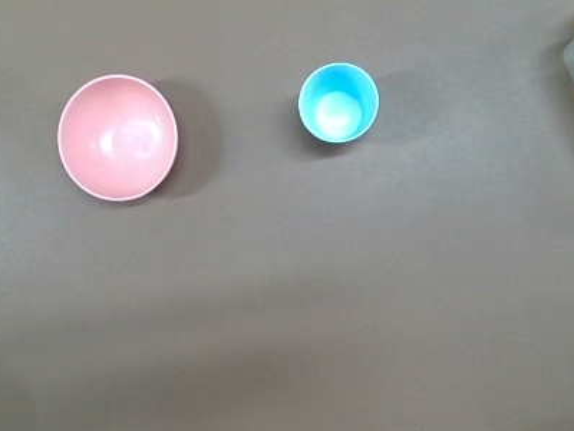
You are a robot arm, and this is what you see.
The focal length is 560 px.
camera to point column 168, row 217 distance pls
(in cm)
64.2 cm

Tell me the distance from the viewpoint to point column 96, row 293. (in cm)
65.4 cm

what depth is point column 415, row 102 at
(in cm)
61.3 cm

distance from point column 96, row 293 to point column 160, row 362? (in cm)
11.2 cm

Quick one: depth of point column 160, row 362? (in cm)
64.9 cm

